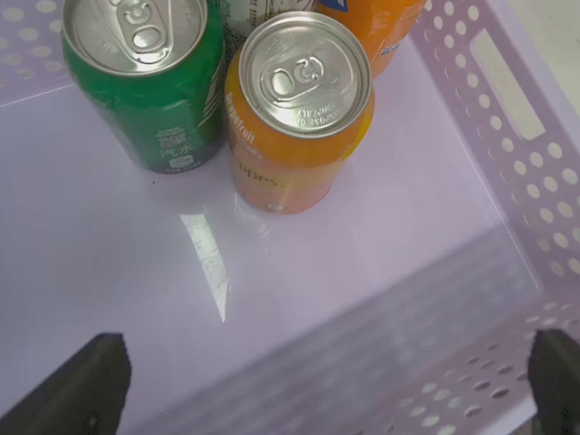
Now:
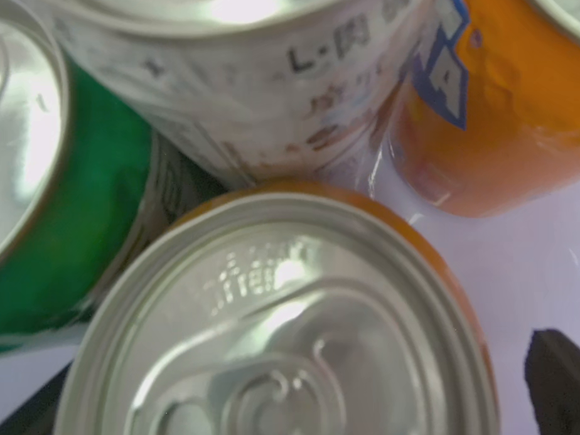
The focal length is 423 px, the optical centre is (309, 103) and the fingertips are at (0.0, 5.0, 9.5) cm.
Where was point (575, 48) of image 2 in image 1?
out of view
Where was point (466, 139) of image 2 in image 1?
[350, 17]
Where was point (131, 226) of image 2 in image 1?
[222, 50]
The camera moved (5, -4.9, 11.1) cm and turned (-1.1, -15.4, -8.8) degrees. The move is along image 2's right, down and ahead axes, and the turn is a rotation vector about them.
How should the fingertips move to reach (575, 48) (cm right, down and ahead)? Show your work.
In image 1: out of view, so can't triangulate
Depth by eye ≈ 7.8 cm
Right of the camera = (x - centre x) × depth / focal length = (575 - 309) × 7.8 / 423 = 4.9 cm
Down from the camera = (y - centre y) × depth / focal length = (48 - 103) × 7.8 / 423 = -1.0 cm
Offset = (right, down, depth) - fingertips = (4.9, -1.0, 7.8) - (0.0, 5.0, 9.5) = (4.9, -6.0, -1.7) cm
Is that point where the fingertips would close? no
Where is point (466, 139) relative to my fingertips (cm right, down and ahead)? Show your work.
In image 1: (350, 17)
Lens distortion: small, but non-square pixels can throw off triangulation
Depth by eye ≈ 11.3 cm
Right of the camera = (x - centre x) × depth / focal length = (466 - 309) × 11.3 / 423 = 4.2 cm
Down from the camera = (y - centre y) × depth / focal length = (139 - 103) × 11.3 / 423 = 1.0 cm
Offset = (right, down, depth) - fingertips = (4.2, 1.0, 11.3) - (0.0, 5.0, 9.5) = (4.2, -4.0, 1.8) cm
Is that point where the fingertips would close? no
